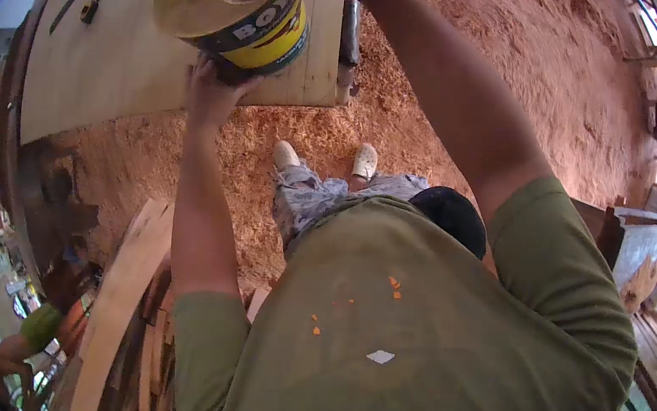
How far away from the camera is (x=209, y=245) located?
11.70 inches

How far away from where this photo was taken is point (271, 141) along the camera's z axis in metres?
1.27

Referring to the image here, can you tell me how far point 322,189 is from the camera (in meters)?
0.69

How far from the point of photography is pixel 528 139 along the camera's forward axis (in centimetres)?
17.4

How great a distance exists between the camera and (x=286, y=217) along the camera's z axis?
0.60 meters

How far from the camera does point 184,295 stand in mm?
257

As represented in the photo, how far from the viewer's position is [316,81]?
0.39 m

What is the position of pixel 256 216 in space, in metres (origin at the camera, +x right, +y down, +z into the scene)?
(-0.389, 0.060, 1.375)

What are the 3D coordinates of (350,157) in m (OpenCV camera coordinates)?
(0.109, -0.238, 1.273)

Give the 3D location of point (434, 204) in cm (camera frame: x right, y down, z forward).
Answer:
(20.8, -0.2, 48.2)

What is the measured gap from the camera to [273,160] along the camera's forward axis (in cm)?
128.9

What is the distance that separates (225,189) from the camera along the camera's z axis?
1333mm

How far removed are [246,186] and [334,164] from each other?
48.0cm
